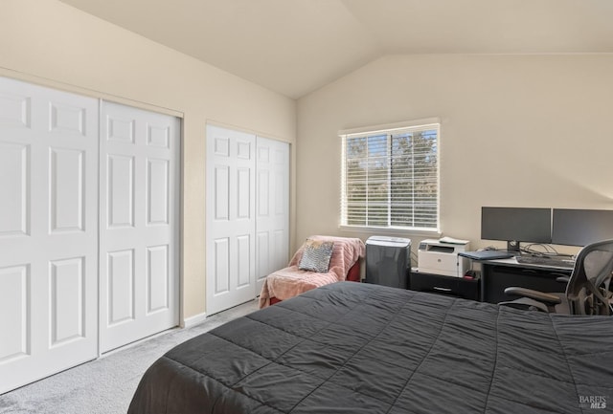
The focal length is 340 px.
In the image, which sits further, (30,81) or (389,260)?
(389,260)

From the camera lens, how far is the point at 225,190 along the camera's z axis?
12.4ft

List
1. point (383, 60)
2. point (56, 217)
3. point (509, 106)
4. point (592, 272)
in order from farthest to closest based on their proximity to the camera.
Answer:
1. point (383, 60)
2. point (509, 106)
3. point (56, 217)
4. point (592, 272)

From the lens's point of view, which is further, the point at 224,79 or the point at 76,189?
the point at 224,79

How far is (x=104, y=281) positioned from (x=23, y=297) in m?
0.52

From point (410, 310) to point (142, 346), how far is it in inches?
92.2

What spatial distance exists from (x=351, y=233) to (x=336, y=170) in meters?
0.86

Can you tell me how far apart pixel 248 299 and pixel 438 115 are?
310cm

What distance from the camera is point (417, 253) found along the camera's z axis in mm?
3922

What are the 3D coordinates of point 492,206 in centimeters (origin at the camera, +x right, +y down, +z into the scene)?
(193, -1, 349)

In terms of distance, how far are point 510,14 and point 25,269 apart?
13.0 feet

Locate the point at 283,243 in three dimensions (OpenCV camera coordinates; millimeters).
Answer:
(-325, 504, 4652)

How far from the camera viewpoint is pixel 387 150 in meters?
4.14

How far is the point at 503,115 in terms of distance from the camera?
3.41 meters

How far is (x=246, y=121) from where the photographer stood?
13.0 feet

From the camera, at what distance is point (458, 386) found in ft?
3.52

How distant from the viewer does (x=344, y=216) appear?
4496 mm

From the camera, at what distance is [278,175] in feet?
14.9

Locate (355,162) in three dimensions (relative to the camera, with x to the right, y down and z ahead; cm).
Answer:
(64, -59, 439)

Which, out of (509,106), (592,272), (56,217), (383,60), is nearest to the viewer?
(592,272)

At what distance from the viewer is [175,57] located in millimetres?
3164

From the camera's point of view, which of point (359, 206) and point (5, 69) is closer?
point (5, 69)

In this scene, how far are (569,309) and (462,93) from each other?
2395 mm
